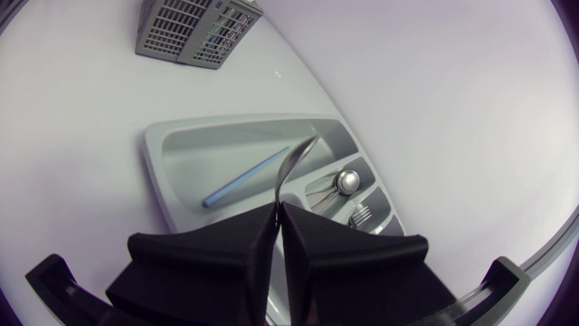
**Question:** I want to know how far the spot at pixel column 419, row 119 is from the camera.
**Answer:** 52.1 cm

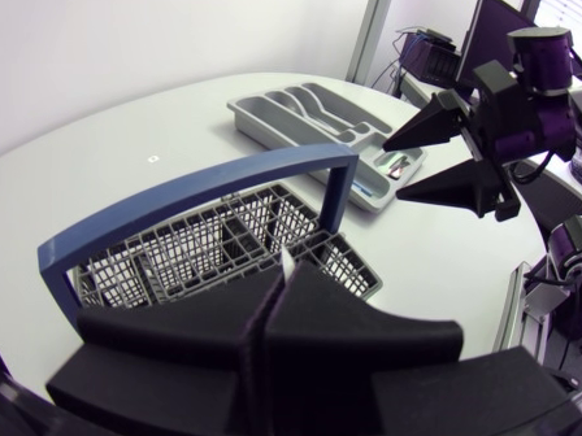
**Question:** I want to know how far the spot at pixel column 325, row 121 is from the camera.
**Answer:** 65.6 cm

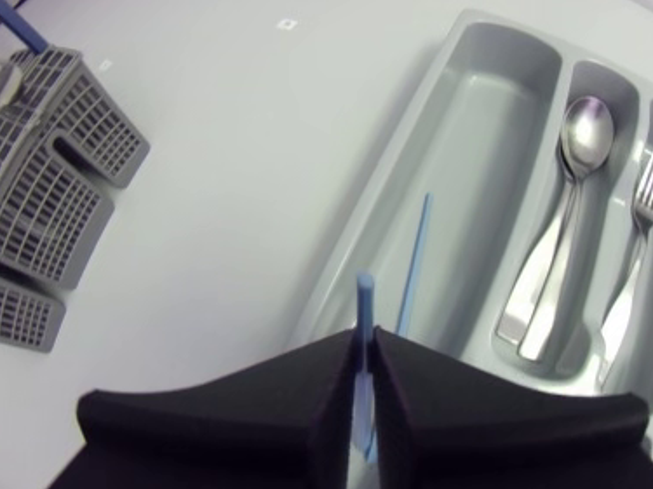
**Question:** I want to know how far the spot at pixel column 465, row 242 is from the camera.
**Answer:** 24.4 cm

